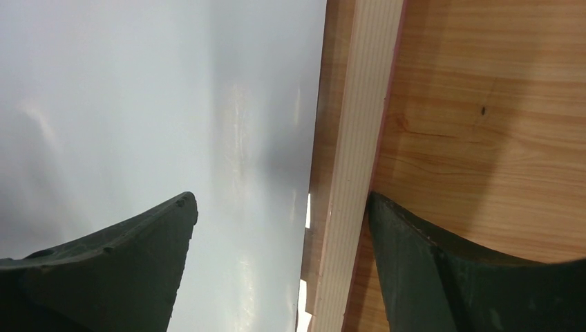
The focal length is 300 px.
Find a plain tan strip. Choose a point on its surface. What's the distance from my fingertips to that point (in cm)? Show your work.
Where the fingertips would meet: at (278, 200), depth ≈ 14.9 cm
Plain tan strip: at (377, 16), depth ≈ 11.8 cm
Forward = object depth - fingertip depth = 11.8 - 14.9 = -3.1 cm
Right of the fingertips ≈ 4.1 cm
Down from the fingertips ≈ -7.7 cm
Straight-line distance = sqrt(forward^2 + right^2 + down^2) = sqrt((-3.1)^2 + 4.1^2 + (-7.7)^2) = 9.3 cm
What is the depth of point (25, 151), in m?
0.267
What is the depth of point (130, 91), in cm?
19.6
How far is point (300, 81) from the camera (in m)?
0.147
